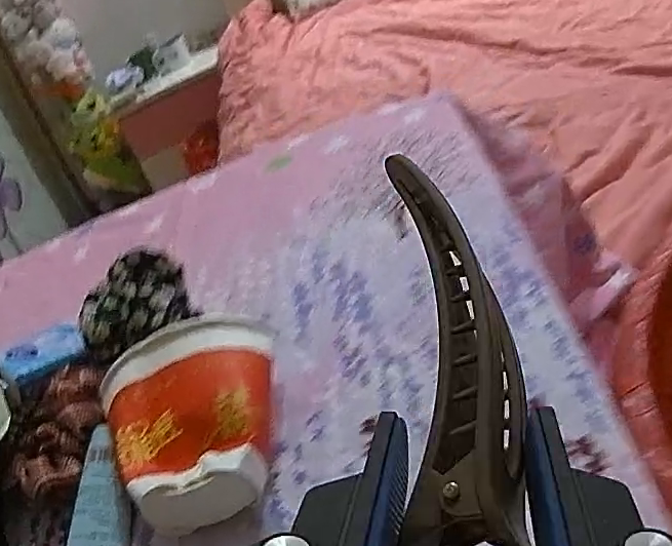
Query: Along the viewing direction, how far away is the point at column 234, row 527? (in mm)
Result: approximately 242 mm
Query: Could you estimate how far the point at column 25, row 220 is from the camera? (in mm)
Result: approximately 1997 mm
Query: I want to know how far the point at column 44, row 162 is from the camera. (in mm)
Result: approximately 2226 mm
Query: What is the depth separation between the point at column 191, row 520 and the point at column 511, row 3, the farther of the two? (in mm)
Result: approximately 1168 mm
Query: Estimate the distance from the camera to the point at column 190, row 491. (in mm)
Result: approximately 230 mm
